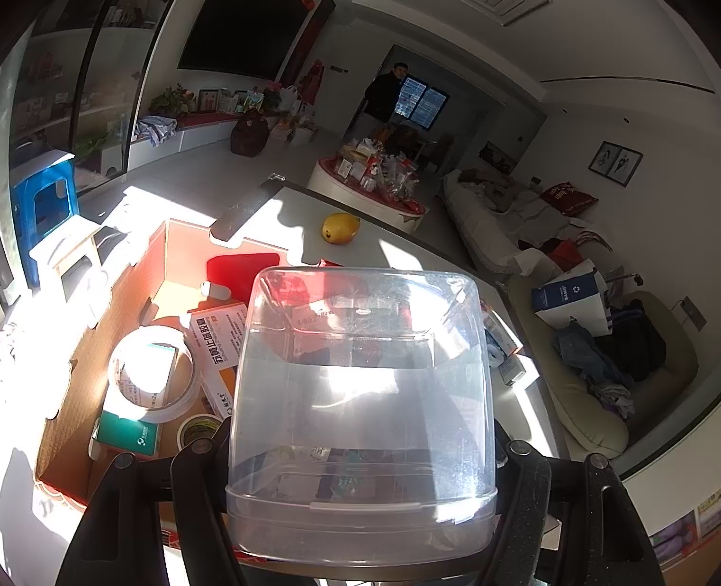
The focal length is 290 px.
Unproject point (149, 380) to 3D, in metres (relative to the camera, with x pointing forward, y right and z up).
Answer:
(0.193, -0.182, -0.072)

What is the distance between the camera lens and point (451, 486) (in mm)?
65

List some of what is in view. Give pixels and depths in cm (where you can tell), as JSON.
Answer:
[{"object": "white table", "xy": [293, 216], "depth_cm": 56.5}, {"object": "clear plastic container", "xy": [359, 401]}, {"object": "sofa", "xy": [558, 384], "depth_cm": 77.9}, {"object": "open cardboard box", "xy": [141, 287], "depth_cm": 23.4}, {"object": "person", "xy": [388, 98], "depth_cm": 285.6}, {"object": "yellow fruit", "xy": [340, 228], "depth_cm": 52.1}]

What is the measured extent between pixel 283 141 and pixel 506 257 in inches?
109.83

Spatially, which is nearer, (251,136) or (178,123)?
(178,123)

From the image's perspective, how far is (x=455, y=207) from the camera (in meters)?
2.937

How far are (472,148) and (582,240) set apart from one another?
361.4 cm

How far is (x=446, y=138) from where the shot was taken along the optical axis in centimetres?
507.7

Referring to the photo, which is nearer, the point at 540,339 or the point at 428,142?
the point at 540,339

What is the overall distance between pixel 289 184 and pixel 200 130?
1.842 metres

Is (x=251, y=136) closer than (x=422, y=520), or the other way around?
(x=422, y=520)

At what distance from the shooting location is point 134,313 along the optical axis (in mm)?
224

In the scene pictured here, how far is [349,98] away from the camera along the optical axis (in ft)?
14.130

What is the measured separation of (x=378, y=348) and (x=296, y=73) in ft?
14.982

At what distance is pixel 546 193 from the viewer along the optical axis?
8.275ft

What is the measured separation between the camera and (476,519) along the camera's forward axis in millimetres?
57

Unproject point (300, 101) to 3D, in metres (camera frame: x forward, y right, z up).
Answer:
(3.216, -0.798, 2.579)

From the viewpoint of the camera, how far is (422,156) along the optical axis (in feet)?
18.045
